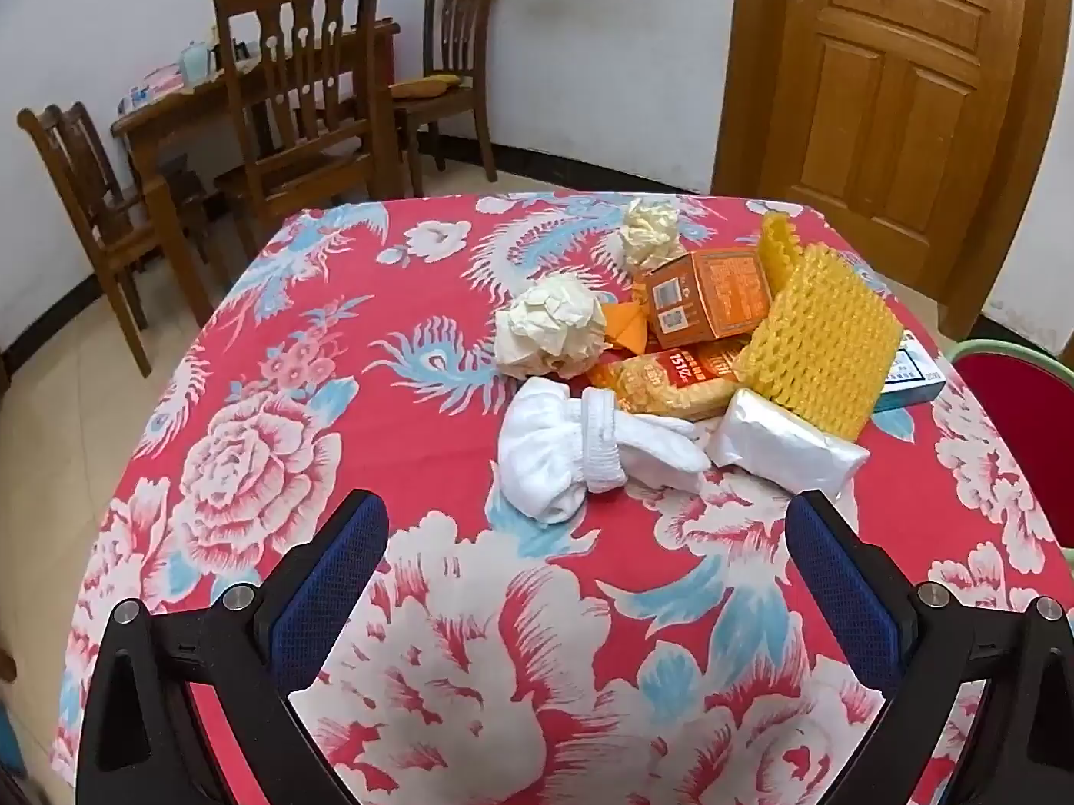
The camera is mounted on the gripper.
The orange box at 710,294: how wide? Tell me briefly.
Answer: For the orange box at 710,294, the width is 4.5 cm.
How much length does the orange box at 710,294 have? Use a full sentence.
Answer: Based on the photo, the length of the orange box at 710,294 is estimated at 6.7 cm.
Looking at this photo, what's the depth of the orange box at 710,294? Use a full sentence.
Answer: Seen from the camera, the orange box at 710,294 lies at a depth of 22.5 cm.
